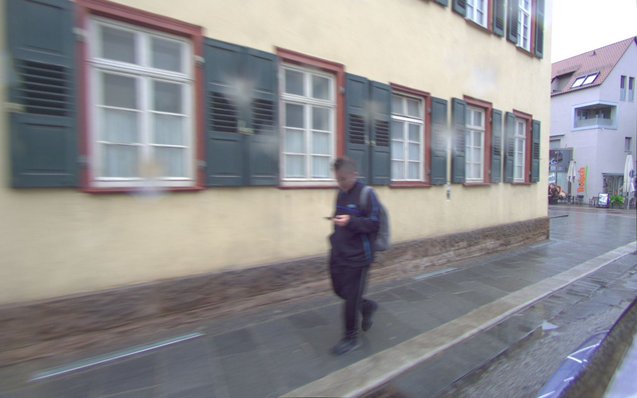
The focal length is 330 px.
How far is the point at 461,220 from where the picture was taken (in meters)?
6.41

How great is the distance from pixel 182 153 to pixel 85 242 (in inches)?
46.8

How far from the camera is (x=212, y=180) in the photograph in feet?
11.4

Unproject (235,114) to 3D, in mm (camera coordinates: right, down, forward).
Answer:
(-861, -840, 3580)

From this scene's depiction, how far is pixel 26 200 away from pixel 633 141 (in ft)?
152

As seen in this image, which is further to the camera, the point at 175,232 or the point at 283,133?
the point at 283,133

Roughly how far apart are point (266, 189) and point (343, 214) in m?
1.43

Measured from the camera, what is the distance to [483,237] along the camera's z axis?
266 inches

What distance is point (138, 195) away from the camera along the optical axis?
3.12 m

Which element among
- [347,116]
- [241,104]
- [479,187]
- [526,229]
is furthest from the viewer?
[526,229]

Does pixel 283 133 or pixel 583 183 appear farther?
pixel 583 183

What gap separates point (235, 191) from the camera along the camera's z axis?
12.1 ft

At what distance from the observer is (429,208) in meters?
5.80

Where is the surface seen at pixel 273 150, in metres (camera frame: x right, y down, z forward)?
(-0.48, -0.51, 3.88)

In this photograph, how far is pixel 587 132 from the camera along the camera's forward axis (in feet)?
107

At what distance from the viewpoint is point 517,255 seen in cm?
705

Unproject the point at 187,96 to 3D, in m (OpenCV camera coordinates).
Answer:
(-1.33, -1.01, 3.48)

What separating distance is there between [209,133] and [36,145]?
141 cm

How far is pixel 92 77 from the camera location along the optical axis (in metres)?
2.94

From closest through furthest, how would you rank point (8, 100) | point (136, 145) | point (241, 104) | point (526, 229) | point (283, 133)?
point (8, 100), point (136, 145), point (241, 104), point (283, 133), point (526, 229)

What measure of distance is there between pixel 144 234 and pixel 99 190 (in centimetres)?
54

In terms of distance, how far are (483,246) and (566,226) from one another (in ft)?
25.0

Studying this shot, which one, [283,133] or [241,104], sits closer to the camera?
[241,104]
